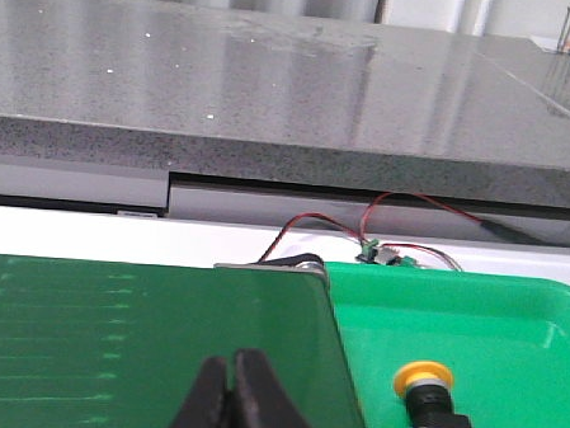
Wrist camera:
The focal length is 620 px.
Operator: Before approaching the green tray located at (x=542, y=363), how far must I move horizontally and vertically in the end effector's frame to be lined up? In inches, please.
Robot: It's 9.0 in right and 7.1 in down.
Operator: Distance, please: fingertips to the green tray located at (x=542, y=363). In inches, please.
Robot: Close to 16.4 in.
